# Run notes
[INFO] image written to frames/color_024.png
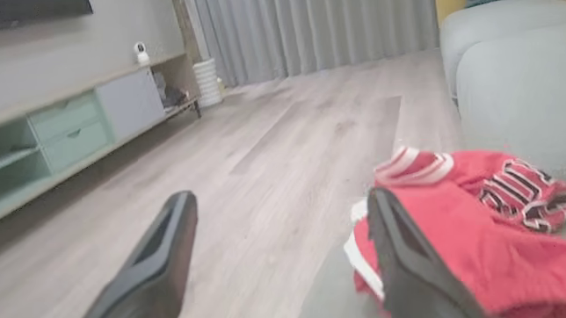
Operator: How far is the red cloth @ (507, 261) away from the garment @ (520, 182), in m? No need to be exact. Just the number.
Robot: 0.2
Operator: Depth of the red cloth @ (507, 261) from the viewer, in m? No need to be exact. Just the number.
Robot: 0.3
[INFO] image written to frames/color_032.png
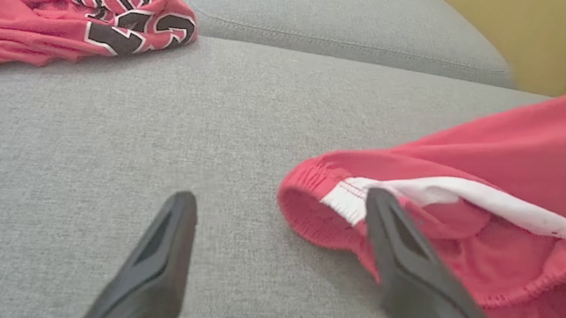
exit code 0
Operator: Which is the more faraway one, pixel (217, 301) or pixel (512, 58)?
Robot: pixel (512, 58)
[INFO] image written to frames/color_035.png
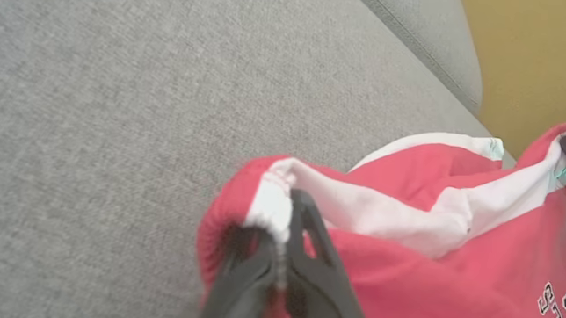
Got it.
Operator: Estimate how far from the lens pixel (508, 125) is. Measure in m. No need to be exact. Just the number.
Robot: 0.7
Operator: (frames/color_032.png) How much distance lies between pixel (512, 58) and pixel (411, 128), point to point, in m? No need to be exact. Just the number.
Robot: 0.5
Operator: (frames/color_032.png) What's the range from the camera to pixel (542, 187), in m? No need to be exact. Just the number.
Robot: 0.2
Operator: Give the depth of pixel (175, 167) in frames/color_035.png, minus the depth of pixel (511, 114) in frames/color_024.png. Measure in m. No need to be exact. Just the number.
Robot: -0.7
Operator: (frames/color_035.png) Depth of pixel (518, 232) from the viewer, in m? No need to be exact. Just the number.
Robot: 0.2
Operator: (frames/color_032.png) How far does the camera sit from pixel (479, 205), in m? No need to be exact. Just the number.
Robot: 0.2
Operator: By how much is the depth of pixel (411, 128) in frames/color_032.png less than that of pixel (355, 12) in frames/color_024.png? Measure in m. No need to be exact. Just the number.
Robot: 3.4
